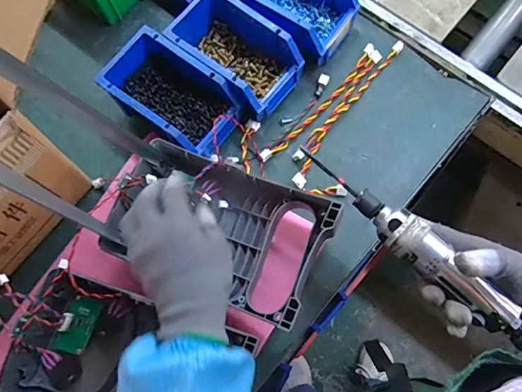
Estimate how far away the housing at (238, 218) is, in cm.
50.2
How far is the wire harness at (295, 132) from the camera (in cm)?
59.1
